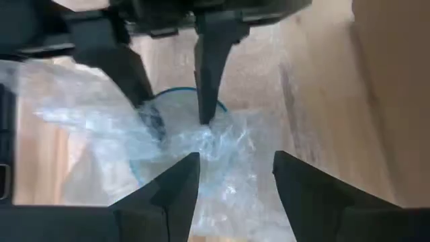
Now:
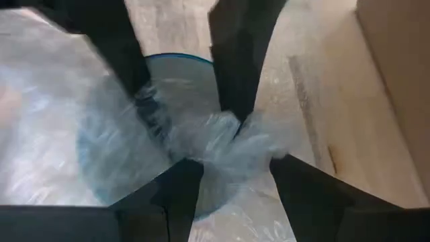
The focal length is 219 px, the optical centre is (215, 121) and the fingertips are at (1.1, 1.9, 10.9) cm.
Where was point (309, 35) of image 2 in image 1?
[297, 46]
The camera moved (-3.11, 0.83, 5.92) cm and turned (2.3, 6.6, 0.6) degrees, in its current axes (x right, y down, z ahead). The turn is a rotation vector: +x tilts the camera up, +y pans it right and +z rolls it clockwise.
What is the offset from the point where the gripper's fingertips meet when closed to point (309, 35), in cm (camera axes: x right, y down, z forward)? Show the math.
Match in image 1: (297, 46)
Lens distortion: small
Corrected for the turn = (297, 46) rotated by (-2.3, -6.6, -0.6) degrees = (268, 57)
Shift in x = 268 − 309 = -41 px
Pixels from centre = 268 − 215 = 53 px
Depth = (focal length × move right − pixels from centre × move ahead) / shift = (219 × (-3.11) − 53 × 5.92) / (-41) = (-681.09 − 313.76) / (-41) = -994.85 / (-41) = 24.3 cm
Right of the camera ≈ 10.5 cm
Down from the camera ≈ -9.7 cm
From the fingertips = (right, down, depth) − fingertips = (10.5, -9.7, 24.3) − (1.1, 1.9, 10.9) = (9.4, -11.6, 13.4) cm
Between the fingers? no
